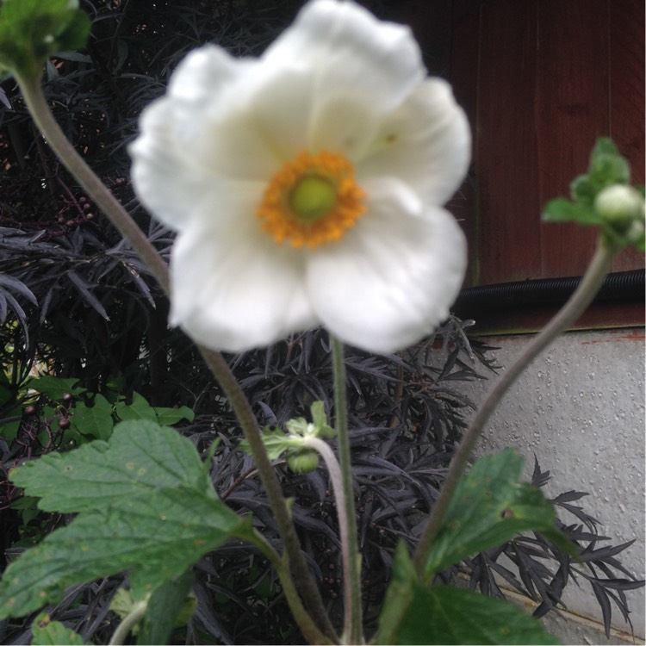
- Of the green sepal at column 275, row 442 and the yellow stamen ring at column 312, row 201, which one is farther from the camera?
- The green sepal
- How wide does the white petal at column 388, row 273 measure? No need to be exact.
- 38 mm
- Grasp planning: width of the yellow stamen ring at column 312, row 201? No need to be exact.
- 26 mm
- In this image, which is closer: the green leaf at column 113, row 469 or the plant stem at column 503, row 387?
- The plant stem
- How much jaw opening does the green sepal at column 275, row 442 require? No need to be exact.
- 10 mm
